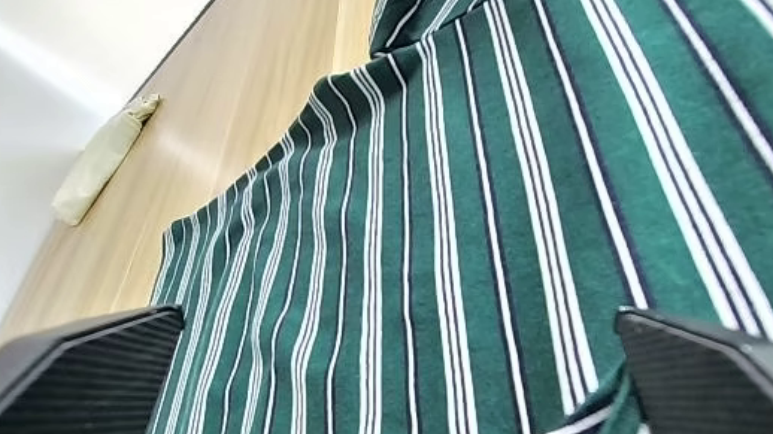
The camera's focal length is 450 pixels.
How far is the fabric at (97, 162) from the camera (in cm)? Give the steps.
True size ≈ 20.9 cm
Endpoints: (59, 218), (144, 96)
Apparent size = √((144 − 59)² + (218 − 96)²) = 149 px
Distance from the camera = focal length × true size / apparent size = 450 × 20.9 / 149 = 63.1 cm
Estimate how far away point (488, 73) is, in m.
0.188
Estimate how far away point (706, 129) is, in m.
0.121
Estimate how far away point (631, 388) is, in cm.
8.6
